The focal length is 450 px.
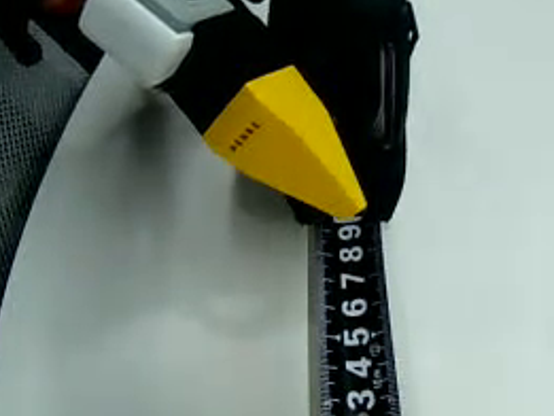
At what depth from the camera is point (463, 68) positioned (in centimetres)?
21.5

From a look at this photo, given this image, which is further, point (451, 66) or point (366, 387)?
point (451, 66)

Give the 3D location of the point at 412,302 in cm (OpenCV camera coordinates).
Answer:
(4.6, 3.2, 14.6)

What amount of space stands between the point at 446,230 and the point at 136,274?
0.399 feet

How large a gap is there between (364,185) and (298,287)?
4.3 centimetres

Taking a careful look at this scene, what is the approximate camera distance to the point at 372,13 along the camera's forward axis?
0.397 ft

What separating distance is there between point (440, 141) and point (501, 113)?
1.51 inches

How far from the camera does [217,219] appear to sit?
182 millimetres

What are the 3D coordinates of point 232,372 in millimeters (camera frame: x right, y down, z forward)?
(-16, 54, 143)

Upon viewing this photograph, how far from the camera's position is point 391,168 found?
0.14 metres

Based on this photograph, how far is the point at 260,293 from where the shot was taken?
6.25 inches

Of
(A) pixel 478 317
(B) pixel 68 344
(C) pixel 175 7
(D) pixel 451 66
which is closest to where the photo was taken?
(C) pixel 175 7

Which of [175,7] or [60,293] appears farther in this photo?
[60,293]

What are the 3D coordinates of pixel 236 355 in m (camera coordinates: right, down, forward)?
(-0.015, 0.049, 0.146)

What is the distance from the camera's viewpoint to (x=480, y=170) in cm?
17.4

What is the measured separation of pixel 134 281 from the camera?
172mm

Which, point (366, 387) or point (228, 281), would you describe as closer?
point (366, 387)

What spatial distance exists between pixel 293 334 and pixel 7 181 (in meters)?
0.19

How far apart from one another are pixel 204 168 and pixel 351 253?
8.3cm

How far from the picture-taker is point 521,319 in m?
0.13

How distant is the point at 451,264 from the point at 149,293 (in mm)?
113

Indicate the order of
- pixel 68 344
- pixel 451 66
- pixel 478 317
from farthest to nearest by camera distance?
pixel 451 66
pixel 68 344
pixel 478 317

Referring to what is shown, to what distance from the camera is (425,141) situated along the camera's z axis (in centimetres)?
18.8
